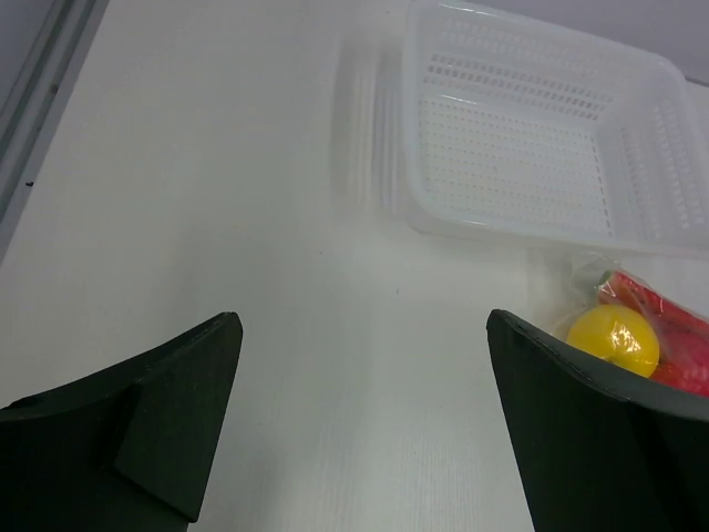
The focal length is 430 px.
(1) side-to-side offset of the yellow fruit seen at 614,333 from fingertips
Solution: Looks like 23.4 cm to the right.
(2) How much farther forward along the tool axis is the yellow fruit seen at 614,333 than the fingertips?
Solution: Still 13.1 cm.
